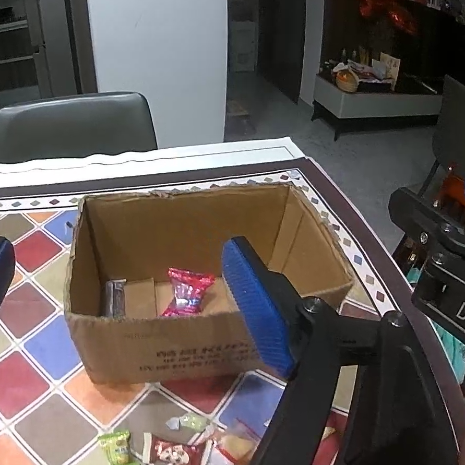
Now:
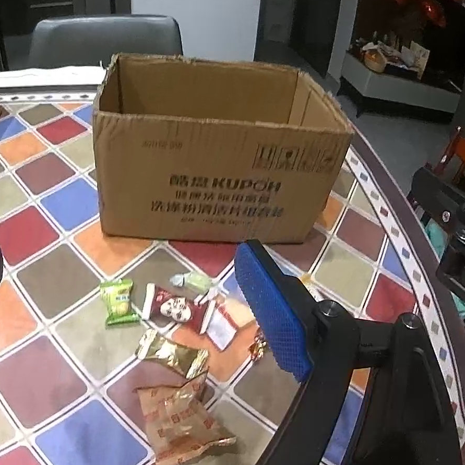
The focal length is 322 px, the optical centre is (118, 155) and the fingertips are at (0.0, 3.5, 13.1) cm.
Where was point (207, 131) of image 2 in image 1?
[193, 324]
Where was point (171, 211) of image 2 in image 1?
[160, 369]
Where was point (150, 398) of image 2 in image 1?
out of view
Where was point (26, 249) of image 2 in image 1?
[19, 400]
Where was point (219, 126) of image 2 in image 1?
[206, 318]
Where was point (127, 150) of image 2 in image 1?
[108, 339]
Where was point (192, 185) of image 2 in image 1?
[181, 354]
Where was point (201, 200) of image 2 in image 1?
[190, 360]
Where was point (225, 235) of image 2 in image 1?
[218, 373]
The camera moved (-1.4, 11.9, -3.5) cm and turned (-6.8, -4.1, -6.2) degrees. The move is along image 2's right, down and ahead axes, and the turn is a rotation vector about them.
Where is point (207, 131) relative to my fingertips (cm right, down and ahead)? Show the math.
In image 1: (193, 324)
Lens distortion: too large to triangulate
Estimated depth ≈ 24.4 cm
Right of the camera ≈ 7.0 cm
Down from the camera ≈ -1.9 cm
From the fingertips = (right, down, depth) - fingertips = (7.0, -1.9, 24.4) - (0.0, 3.5, 13.1) = (7.0, -5.4, 11.3) cm
Would closing now pinch that exact spot? no
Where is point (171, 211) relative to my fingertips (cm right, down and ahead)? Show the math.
In image 1: (160, 369)
Lens distortion: too large to triangulate
Estimated depth ≈ 30.3 cm
Right of the camera = (x - centre x) · depth / focal length = (171 - 118) · 30.3 / 322 = 5.0 cm
Down from the camera = (y - centre y) · depth / focal length = (211 - 155) · 30.3 / 322 = 5.3 cm
From the fingertips = (right, down, depth) - fingertips = (5.0, 5.3, 30.3) - (0.0, 3.5, 13.1) = (5.0, 1.8, 17.2) cm
Would closing now pinch that exact spot? no
